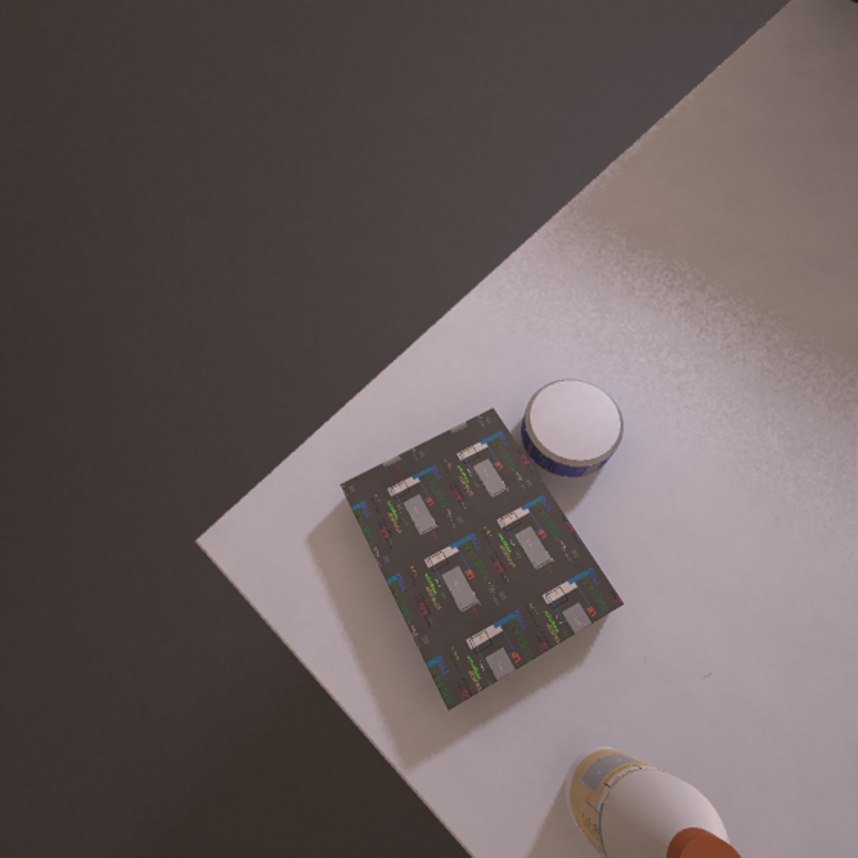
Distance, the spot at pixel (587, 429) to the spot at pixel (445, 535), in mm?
152
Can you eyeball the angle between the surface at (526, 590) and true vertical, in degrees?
90
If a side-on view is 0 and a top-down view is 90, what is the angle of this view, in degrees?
65
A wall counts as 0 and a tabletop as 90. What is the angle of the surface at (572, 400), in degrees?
90
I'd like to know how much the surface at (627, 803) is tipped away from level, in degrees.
63
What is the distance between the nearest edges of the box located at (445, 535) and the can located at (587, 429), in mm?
12
